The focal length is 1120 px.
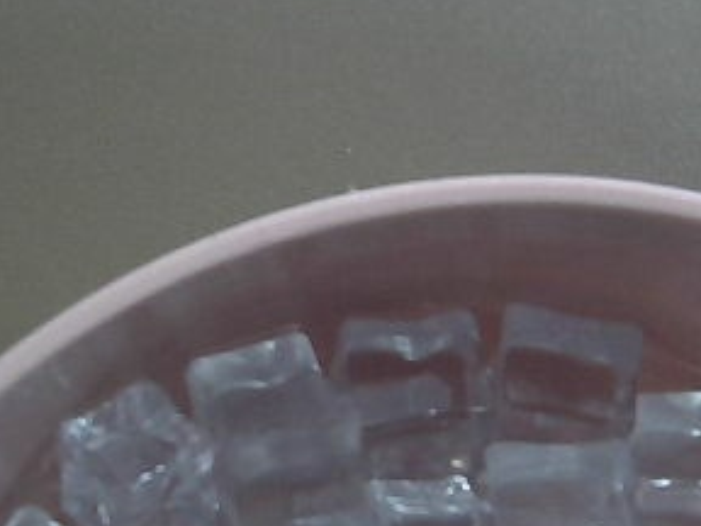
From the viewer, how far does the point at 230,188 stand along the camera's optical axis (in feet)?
0.749

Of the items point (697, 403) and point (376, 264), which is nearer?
point (376, 264)

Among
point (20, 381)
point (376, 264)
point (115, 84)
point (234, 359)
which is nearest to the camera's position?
point (20, 381)

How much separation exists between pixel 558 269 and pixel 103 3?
115mm

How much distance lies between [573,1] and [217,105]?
7.6 cm

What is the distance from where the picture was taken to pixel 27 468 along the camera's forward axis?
0.552ft

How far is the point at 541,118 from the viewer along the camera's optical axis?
234 millimetres

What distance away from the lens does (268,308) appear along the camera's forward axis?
166 mm

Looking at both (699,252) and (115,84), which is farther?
(115,84)

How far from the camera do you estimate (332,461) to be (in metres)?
0.181

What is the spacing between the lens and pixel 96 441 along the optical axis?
0.169 meters

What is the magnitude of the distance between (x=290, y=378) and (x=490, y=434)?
0.034m

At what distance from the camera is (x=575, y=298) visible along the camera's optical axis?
0.590ft

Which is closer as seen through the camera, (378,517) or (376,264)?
(376,264)

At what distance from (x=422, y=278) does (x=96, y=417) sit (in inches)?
2.11

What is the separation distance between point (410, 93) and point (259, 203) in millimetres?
38

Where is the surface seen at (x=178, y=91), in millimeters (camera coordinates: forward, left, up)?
(228, 35, 35)

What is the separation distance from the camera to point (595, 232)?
0.145m

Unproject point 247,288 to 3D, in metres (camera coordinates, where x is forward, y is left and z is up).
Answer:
(0.150, 0.014, -0.003)

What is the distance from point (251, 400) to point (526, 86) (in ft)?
0.313

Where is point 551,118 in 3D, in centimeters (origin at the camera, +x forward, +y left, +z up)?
(23.4, -4.1, 3.0)

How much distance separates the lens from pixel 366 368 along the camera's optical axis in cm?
18.7

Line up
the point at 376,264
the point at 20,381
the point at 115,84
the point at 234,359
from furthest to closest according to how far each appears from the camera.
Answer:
1. the point at 115,84
2. the point at 234,359
3. the point at 376,264
4. the point at 20,381
